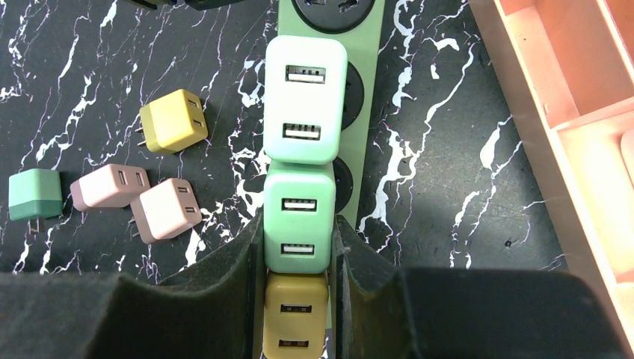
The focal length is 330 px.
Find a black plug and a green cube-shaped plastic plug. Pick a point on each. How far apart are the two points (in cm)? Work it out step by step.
Black plug: pixel (333, 16), depth ≈ 13.2 cm
Green cube-shaped plastic plug: pixel (300, 188), depth ≈ 11.2 cm
Gap across the image ≈ 7.1 cm
Depth gap = 13.2 - 11.2 = 2.0 cm
Total distance = sqrt(gap across the image^2 + depth gap^2) = sqrt(7.1^2 + 2.0^2) = 7.4 cm
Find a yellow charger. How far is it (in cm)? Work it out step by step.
Pixel: (173, 127)
Edges: (144, 135), (202, 110)
Size in pixels = sqrt((202 - 144)^2 + (135 - 110)^2) = 63 px
Actual size ≈ 5.1 cm
Distance = focal length * actual size / size in pixels = 330 * 5.1 / 63 = 26.7 cm
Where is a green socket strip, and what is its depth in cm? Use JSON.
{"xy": [359, 40], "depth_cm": 13.9}
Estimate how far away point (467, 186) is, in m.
0.212
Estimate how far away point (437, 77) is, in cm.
22.1
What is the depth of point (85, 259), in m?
0.314
